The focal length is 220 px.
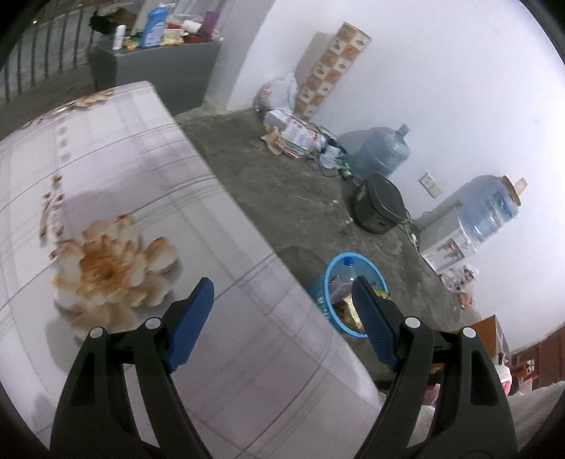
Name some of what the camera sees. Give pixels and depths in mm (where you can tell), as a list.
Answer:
- clear bottle (344, 270)
- dark appliance (380, 205): 923 mm
- blue basket (327, 279): 537 mm
- flowered cloth (148, 198): 162 mm
- grey cabinet (155, 67): 567 mm

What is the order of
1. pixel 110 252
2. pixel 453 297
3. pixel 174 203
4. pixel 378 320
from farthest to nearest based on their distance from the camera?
pixel 453 297 → pixel 174 203 → pixel 110 252 → pixel 378 320

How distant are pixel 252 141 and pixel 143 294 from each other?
1.054 m

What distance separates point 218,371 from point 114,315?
0.266 ft

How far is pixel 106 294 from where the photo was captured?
10.8 centimetres

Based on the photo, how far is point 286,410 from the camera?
11.9cm

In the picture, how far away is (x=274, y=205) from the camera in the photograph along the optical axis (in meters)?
0.893

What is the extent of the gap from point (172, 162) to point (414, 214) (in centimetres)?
159.9

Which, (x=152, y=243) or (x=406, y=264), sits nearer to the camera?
(x=152, y=243)

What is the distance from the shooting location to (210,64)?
0.812 m

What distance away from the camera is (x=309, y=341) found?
0.163 metres

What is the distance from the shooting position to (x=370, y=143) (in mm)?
1143

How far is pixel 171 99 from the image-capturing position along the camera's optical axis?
79.5cm

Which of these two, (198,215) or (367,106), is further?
(367,106)

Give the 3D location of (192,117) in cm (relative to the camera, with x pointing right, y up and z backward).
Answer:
(-48.1, 56.7, -97.1)

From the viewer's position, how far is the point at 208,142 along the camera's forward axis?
3.029 ft

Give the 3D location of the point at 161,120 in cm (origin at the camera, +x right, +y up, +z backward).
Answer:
(-15.0, 12.8, -21.3)

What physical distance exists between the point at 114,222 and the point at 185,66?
94.3 cm
